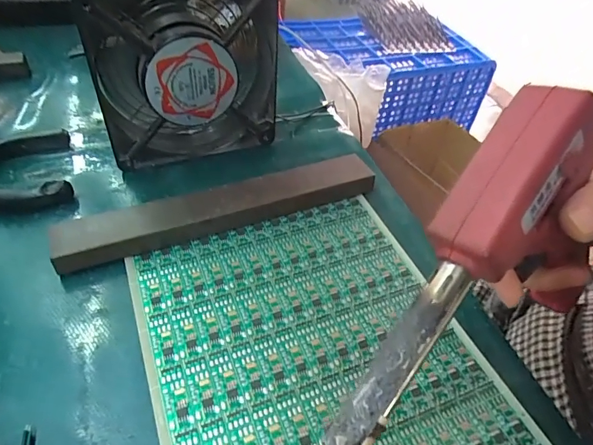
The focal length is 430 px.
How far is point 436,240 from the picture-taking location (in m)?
0.166

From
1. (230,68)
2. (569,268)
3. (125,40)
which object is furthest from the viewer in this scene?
(230,68)

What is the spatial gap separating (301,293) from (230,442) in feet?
0.288

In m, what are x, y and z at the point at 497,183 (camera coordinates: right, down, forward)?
(0.074, -0.014, 0.160)

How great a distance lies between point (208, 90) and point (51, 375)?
0.192 m

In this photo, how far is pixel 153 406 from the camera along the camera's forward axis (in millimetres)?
203

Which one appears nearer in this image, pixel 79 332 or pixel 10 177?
pixel 79 332

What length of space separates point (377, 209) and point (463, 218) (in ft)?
0.484

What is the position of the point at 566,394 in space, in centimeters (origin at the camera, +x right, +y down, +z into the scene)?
(15.3, 9.8, 24.4)

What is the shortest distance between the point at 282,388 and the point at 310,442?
2.8cm

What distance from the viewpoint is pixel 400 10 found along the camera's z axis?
137.4 centimetres

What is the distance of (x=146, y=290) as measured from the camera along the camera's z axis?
0.805 ft

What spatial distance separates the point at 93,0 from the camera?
0.763ft

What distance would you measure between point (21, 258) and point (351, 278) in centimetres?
19.4

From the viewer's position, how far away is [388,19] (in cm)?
131.8

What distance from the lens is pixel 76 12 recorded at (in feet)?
0.776

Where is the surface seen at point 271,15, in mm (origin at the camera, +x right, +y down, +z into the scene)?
(-15, -130, 271)

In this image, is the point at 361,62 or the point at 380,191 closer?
the point at 380,191

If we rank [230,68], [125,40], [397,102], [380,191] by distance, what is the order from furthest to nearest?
[397,102], [380,191], [230,68], [125,40]

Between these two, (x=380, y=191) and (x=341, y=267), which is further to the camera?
(x=380, y=191)

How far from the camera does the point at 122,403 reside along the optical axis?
203 millimetres

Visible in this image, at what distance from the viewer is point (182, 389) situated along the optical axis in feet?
0.684

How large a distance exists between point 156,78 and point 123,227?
9.6 cm
